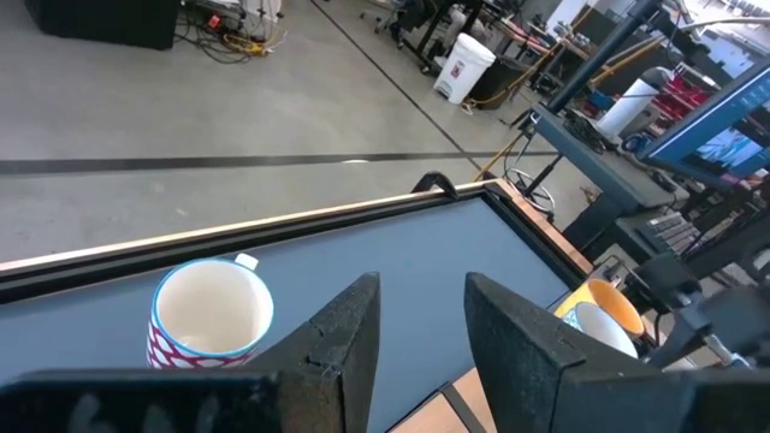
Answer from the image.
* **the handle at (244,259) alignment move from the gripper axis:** left by 132 millimeters, down by 88 millimeters
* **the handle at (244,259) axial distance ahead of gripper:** 200 millimeters
